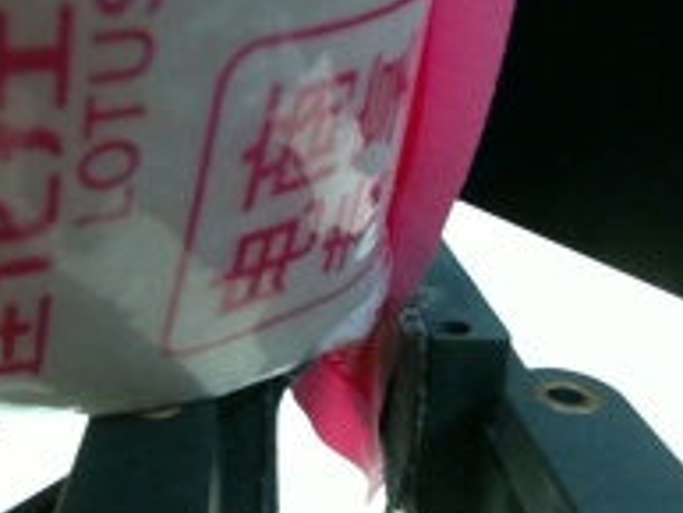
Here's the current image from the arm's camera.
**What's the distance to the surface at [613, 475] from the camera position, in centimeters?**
approximately 6.6 centimeters

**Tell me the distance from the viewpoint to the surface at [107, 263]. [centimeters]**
approximately 6.0 centimeters

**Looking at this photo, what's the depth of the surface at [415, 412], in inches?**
approximately 3.1 inches

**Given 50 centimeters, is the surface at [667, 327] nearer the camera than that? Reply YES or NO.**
YES

